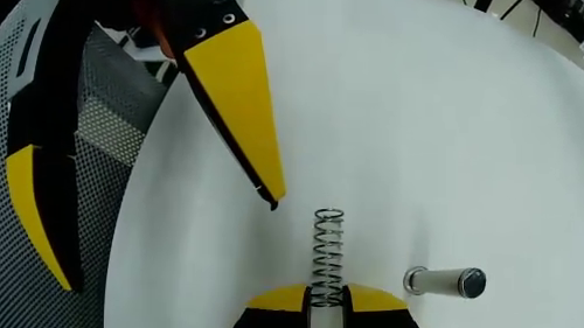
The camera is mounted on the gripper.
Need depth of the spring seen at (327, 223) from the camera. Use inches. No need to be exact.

~5 in.

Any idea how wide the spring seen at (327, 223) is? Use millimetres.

~15 mm.

